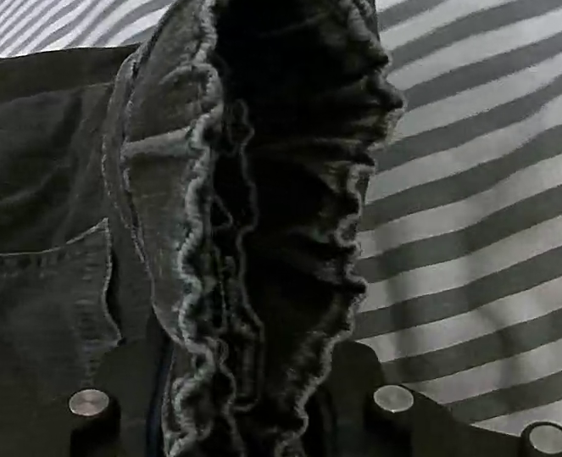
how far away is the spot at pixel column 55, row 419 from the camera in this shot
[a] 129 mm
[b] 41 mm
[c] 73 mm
[c]
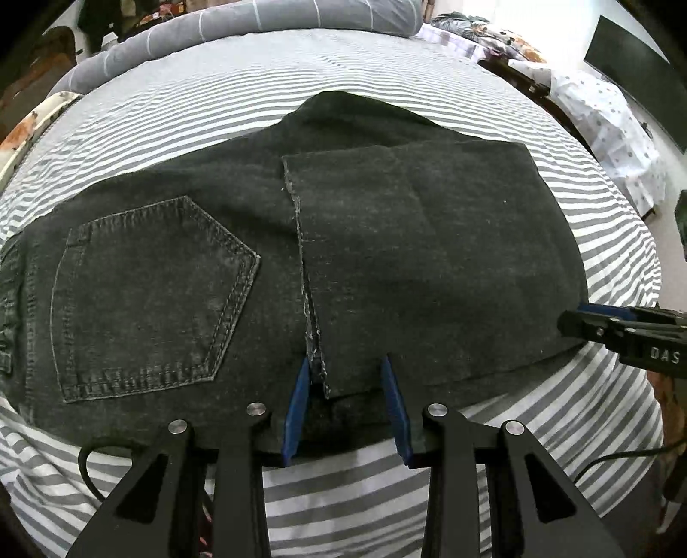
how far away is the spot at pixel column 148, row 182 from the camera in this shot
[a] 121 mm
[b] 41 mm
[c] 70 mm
[a]
